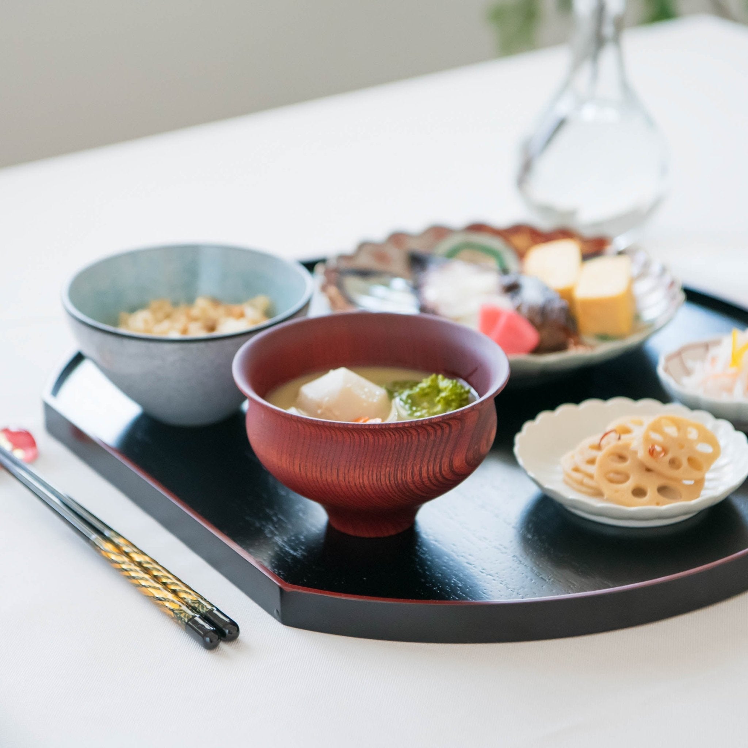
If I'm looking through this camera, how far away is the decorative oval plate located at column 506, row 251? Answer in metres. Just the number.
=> 0.912
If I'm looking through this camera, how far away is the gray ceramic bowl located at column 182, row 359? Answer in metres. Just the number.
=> 0.724
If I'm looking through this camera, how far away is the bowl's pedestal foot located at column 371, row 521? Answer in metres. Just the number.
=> 0.659
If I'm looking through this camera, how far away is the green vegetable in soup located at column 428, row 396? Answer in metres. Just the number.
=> 0.671
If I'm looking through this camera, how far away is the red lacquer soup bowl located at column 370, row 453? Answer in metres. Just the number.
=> 0.620
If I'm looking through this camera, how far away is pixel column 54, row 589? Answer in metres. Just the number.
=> 0.656
